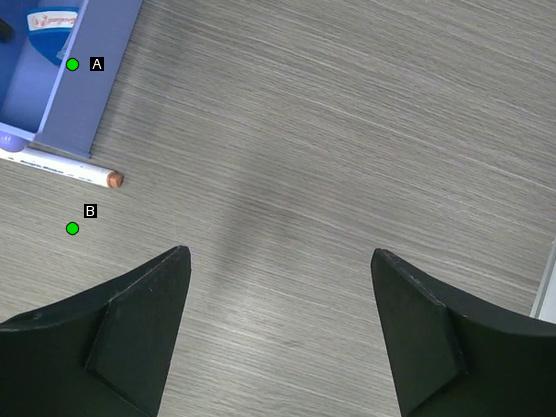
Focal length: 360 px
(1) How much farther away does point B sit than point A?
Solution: 60 millimeters
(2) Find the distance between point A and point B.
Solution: 123 millimeters
